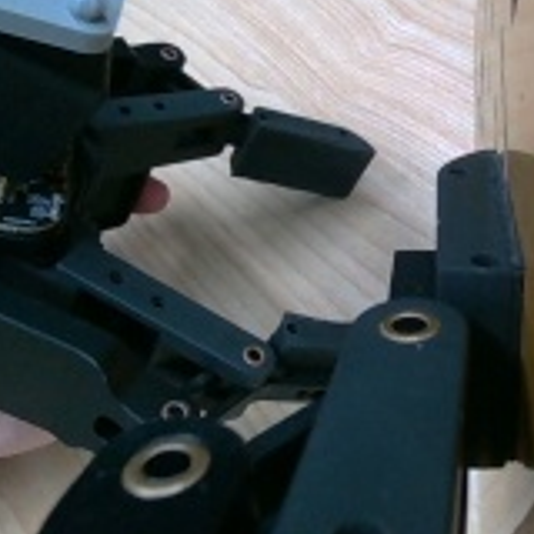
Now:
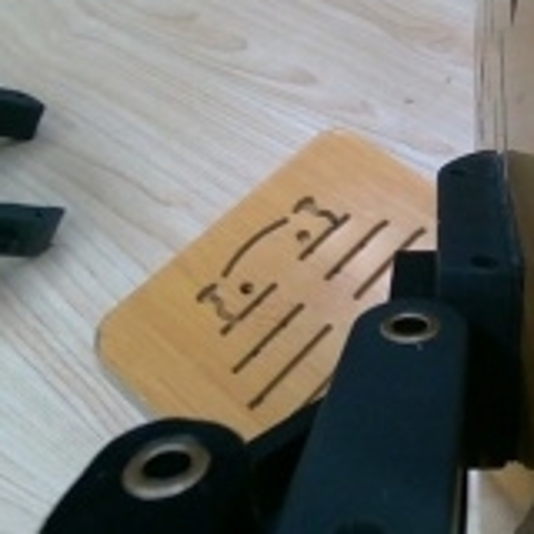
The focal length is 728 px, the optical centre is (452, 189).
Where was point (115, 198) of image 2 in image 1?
hidden
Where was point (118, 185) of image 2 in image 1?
hidden
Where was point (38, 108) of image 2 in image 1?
[366, 154]
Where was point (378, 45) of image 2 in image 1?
out of view
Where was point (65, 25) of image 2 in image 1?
[374, 31]
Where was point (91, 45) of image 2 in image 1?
[413, 60]
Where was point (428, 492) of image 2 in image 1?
on the gripper
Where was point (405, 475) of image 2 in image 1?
on the gripper
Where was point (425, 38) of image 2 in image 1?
out of view
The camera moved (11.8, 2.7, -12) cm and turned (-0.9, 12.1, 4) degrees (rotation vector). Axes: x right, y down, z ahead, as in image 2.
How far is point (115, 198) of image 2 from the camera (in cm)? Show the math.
Same point in image 1: hidden, so can't triangulate
Depth ~ 32.7 cm
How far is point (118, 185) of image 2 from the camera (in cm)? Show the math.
Same point in image 1: hidden, so can't triangulate
Depth ~ 33.1 cm
